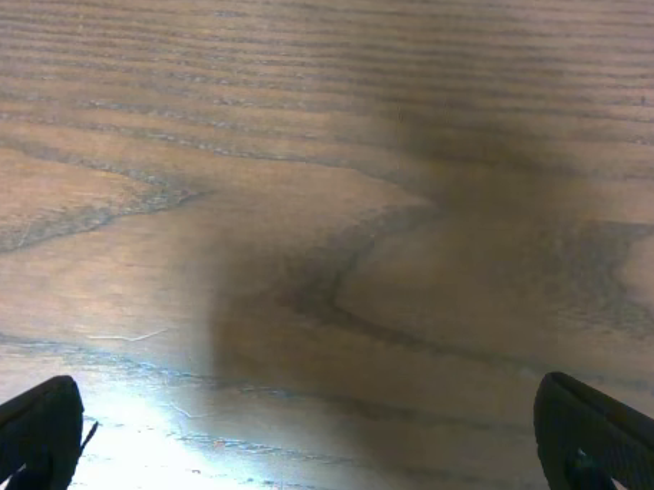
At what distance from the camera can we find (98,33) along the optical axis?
0.560 feet

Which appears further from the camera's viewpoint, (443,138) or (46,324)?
(443,138)

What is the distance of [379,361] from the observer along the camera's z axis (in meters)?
0.156

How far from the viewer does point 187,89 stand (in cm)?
16.9

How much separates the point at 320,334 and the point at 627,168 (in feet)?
0.416

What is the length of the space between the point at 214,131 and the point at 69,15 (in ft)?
0.246

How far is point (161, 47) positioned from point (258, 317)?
10.8 cm

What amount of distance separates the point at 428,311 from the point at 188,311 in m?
0.081

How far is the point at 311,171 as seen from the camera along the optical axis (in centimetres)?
16.6

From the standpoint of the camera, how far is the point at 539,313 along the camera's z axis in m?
0.162

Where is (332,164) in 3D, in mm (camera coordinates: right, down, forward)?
(2, -29, 167)

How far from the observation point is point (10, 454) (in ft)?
0.242

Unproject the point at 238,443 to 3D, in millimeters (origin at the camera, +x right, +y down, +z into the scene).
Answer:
(-28, 64, 148)

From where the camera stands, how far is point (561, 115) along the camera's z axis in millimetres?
177

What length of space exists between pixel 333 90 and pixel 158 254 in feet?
0.285

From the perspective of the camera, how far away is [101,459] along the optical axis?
0.144 meters

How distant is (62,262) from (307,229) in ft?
0.280

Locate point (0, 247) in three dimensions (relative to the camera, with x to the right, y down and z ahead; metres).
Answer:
(-0.113, 0.001, 0.154)

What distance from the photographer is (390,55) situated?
0.177 m
